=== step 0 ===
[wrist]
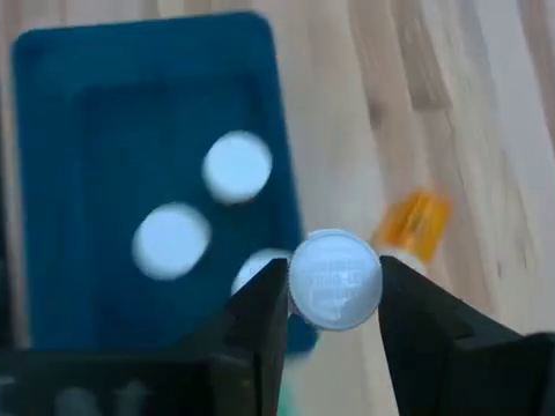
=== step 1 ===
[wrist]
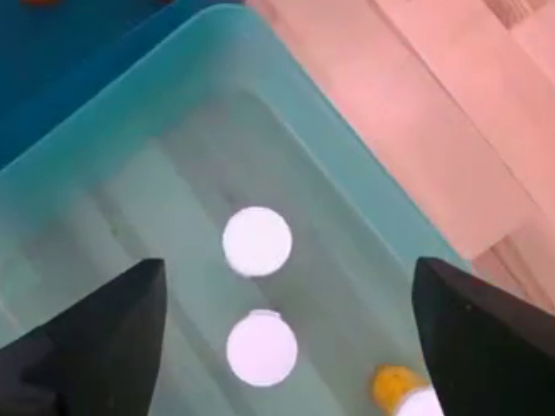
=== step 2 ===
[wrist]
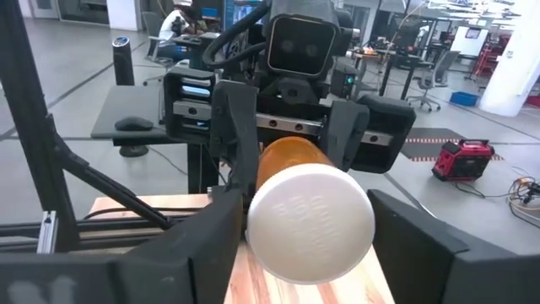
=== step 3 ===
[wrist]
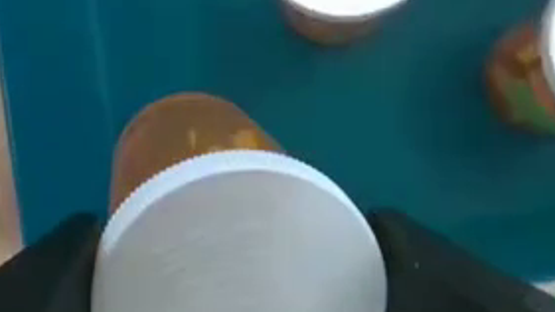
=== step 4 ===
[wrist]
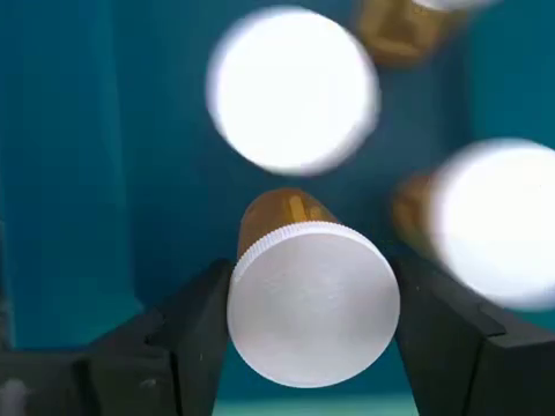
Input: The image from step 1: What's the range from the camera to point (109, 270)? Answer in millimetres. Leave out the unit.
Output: 265
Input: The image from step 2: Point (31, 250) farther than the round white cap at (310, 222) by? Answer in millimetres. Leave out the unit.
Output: 413
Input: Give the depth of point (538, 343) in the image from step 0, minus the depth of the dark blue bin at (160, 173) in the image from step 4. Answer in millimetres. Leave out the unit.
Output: -137
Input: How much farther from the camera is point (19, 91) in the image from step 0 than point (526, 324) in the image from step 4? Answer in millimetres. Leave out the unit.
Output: 211
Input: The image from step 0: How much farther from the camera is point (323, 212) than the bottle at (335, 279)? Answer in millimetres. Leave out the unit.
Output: 233
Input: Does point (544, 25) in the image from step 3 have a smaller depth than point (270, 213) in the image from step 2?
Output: No.
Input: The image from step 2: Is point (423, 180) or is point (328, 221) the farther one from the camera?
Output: point (423, 180)
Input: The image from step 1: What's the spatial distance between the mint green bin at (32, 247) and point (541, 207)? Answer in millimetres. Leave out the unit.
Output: 250
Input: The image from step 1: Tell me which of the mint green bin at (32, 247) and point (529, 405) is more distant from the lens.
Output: mint green bin at (32, 247)
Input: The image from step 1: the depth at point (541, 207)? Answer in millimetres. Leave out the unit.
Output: 266
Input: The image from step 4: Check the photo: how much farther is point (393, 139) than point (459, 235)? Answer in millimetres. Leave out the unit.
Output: 70
